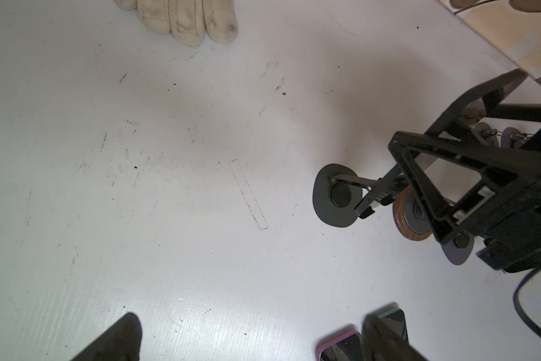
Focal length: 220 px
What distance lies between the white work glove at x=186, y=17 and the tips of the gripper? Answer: The fingertips are 11.4 in from the white work glove at x=186, y=17.
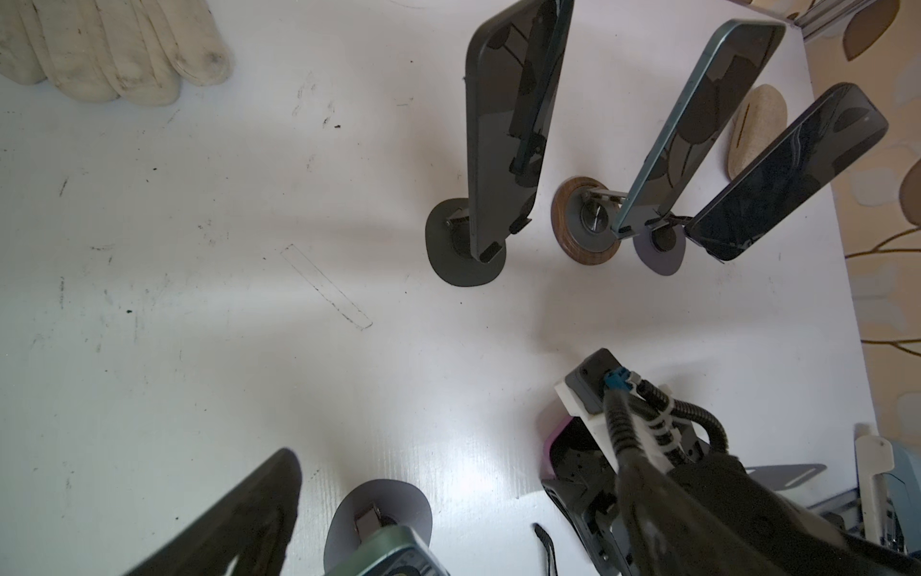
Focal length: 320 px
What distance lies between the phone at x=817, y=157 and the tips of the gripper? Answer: The fingertips are 15.2 in from the phone at x=817, y=157.
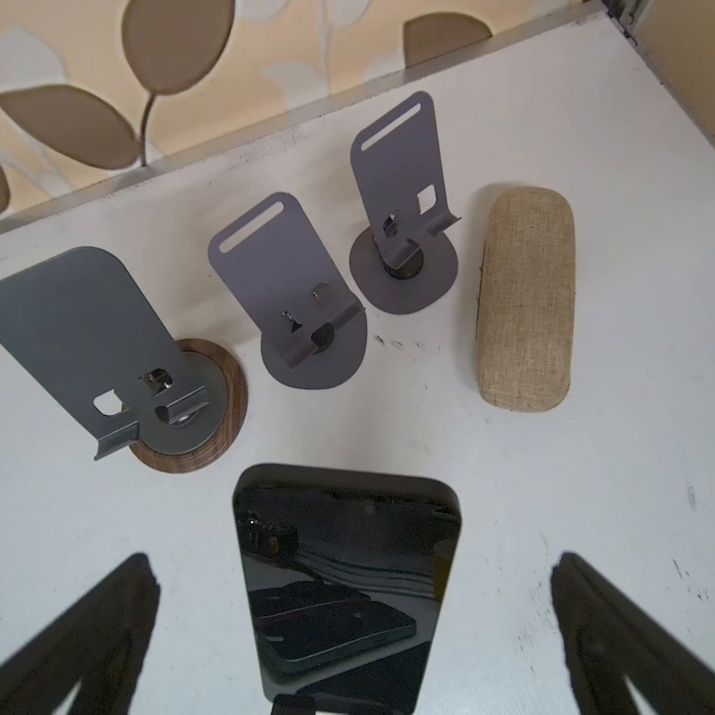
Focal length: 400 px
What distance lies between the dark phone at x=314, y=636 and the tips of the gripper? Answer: The fingertips are 3.4 in from the dark phone at x=314, y=636.
